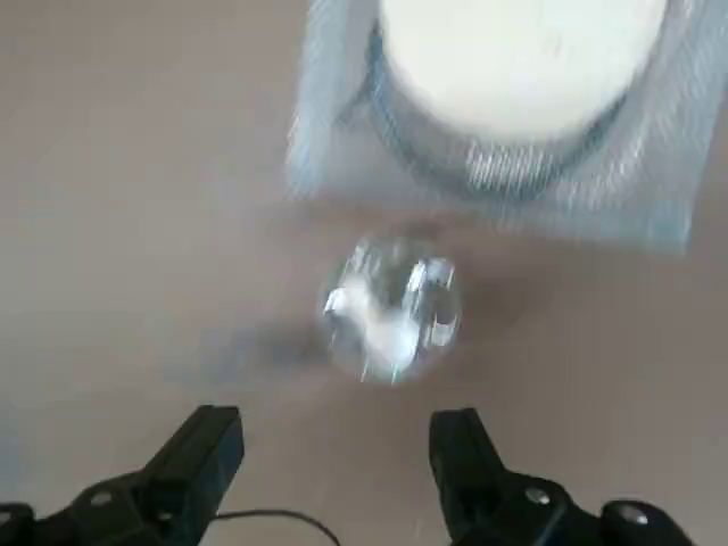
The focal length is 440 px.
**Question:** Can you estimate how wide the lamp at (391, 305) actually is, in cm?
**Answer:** 9 centimetres

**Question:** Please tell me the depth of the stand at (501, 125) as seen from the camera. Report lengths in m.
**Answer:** Its depth is about 0.13 metres.

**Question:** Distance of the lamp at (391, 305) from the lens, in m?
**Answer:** Close to 0.28 metres.

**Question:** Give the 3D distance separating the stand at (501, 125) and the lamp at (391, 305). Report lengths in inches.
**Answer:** 6 inches or so.

